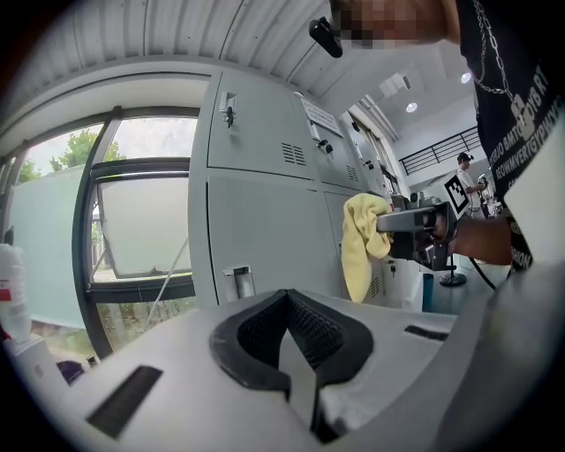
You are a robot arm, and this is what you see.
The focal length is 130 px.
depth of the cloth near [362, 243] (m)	0.186
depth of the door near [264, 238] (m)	0.232
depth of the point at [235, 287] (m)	0.181
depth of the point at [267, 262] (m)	0.223
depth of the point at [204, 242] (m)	0.191
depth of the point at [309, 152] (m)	0.370
